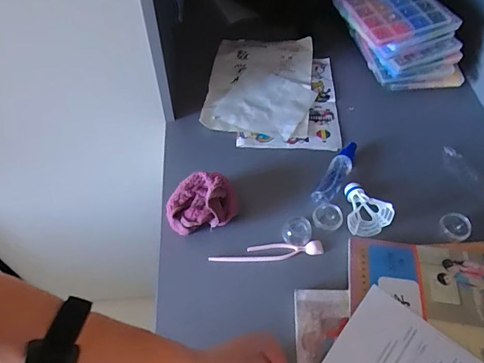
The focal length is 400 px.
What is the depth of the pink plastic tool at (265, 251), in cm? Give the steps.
Opposite edges: (208, 257), (323, 248)
Actual size across the view ≈ 15.9 cm
Size in pixels = sqrt((323 - 208)^2 + (257 - 248)^2) = 115 px
Distance from the camera = focal length * actual size / size in pixels = 400 * 15.9 / 115 = 55.3 cm
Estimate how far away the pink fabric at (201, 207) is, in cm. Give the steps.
Opposite edges: (166, 204), (237, 204)
Actual size across the view ≈ 10.0 cm
Size in pixels = 237 - 166 = 71 px
Distance from the camera = focal length * actual size / size in pixels = 400 * 10.0 / 71 = 56.3 cm
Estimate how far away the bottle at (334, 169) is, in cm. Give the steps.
Opposite edges: (354, 142), (317, 203)
Actual size across the view ≈ 11.1 cm
Size in pixels = sqrt((354 - 317)^2 + (203 - 142)^2) = 71 px
Distance from the camera = focal length * actual size / size in pixels = 400 * 11.1 / 71 = 62.5 cm
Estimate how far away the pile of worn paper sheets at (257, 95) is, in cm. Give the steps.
Opposite edges: (206, 94), (316, 94)
Actual size across the view ≈ 20.6 cm
Size in pixels = 316 - 206 = 110 px
Distance from the camera = focal length * actual size / size in pixels = 400 * 20.6 / 110 = 74.9 cm
